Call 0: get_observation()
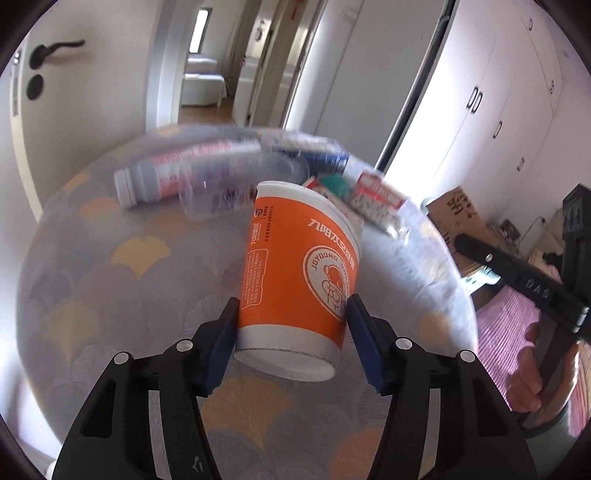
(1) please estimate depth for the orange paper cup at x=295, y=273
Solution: approximately 10.0 centimetres
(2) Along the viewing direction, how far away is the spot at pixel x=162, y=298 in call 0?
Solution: approximately 14.8 centimetres
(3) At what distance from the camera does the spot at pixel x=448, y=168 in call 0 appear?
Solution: approximately 89.4 centimetres
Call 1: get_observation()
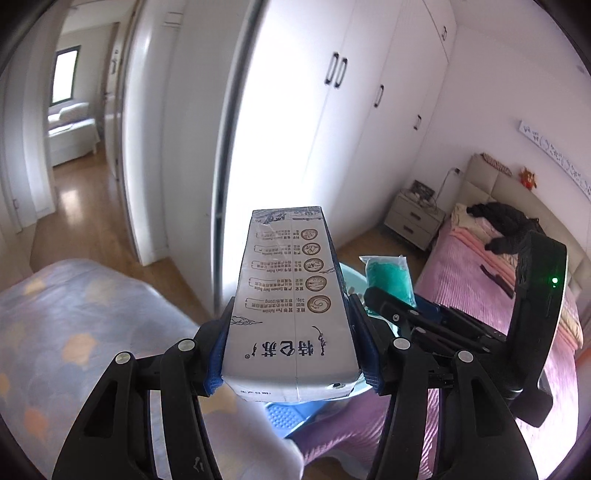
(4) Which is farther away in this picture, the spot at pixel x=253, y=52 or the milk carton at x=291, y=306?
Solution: the spot at pixel x=253, y=52
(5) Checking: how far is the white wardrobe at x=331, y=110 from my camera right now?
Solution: approximately 71.5 centimetres
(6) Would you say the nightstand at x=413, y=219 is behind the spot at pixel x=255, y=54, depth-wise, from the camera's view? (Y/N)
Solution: Y
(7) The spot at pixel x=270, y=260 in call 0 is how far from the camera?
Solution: approximately 10.3 centimetres
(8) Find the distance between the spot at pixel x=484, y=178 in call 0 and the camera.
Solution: approximately 109.3 centimetres
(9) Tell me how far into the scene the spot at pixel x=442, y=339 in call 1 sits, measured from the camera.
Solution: approximately 9.7 centimetres
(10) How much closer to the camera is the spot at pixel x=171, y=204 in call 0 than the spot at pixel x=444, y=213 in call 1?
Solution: 154.3 centimetres
